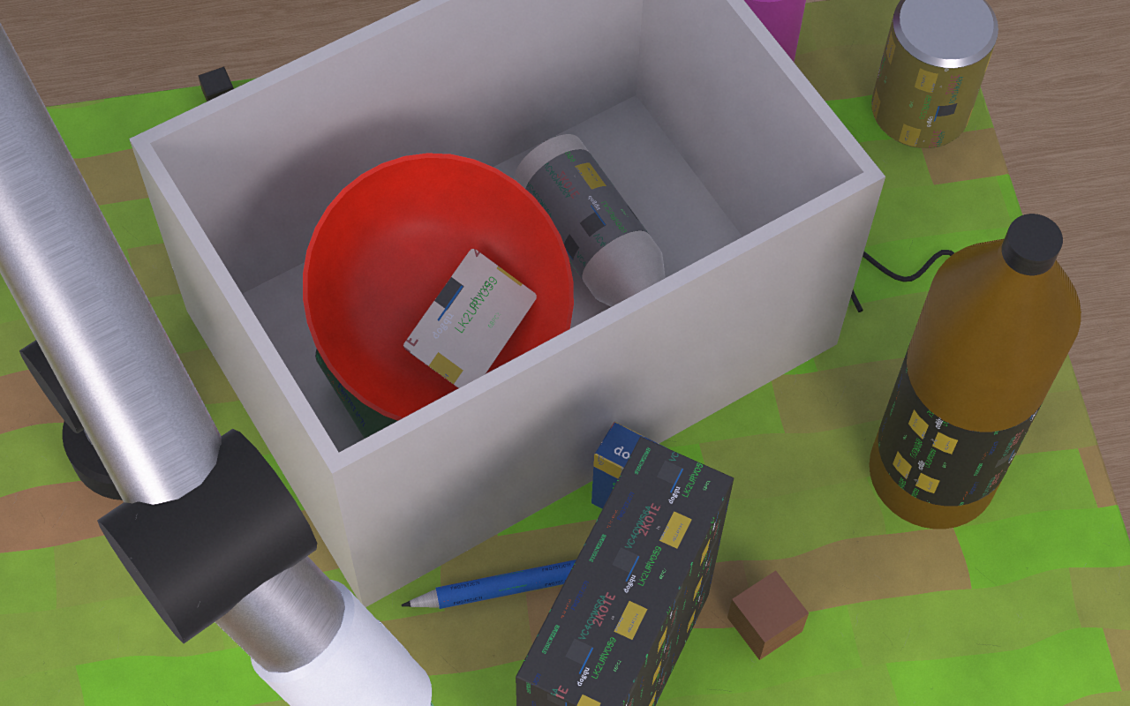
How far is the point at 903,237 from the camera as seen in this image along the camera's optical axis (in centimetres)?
143.0

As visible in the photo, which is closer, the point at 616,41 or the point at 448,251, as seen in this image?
the point at 448,251

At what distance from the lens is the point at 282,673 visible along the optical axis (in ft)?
2.805

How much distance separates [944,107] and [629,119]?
0.231m

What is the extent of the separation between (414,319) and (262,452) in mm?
150

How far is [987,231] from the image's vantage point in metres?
1.433

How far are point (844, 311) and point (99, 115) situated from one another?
573mm

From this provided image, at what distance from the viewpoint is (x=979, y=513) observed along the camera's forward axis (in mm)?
1324

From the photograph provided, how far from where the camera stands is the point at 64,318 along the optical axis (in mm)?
797

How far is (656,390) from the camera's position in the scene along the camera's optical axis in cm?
126.9

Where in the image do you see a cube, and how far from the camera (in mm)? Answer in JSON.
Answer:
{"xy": [214, 83], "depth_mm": 1460}

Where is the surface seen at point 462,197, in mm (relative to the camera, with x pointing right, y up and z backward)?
(-68, 102, -1293)

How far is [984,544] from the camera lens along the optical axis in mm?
1321

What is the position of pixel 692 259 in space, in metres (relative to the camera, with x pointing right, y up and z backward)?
(0.092, 0.068, -1.416)

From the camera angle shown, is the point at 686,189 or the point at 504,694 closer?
the point at 504,694

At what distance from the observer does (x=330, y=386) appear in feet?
4.482

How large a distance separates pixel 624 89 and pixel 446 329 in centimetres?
29.2

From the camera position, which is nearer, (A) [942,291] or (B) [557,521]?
(A) [942,291]
